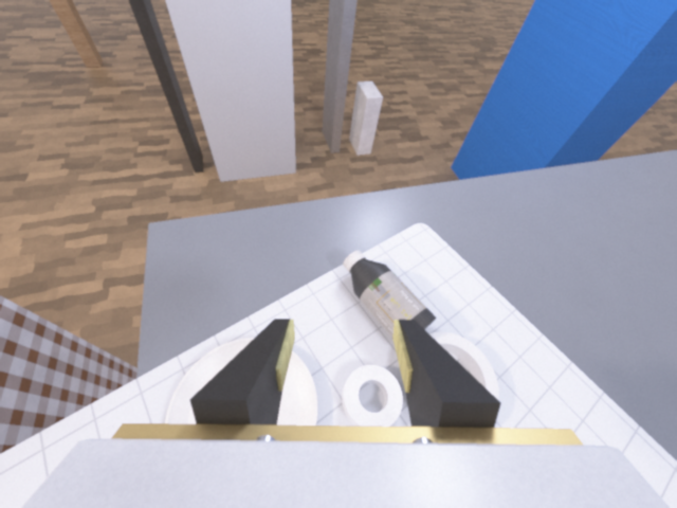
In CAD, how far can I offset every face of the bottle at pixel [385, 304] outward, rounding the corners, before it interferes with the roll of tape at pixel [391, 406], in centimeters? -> 3
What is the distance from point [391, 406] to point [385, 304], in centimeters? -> 11
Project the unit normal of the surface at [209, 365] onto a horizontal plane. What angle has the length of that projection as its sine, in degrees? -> 31
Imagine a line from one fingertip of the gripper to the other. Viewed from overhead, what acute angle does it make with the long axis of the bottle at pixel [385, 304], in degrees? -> 52
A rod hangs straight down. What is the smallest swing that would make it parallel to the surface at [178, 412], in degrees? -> 57
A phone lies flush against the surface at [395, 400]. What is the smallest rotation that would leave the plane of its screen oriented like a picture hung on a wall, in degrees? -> 90
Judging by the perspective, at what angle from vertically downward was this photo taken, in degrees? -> 35
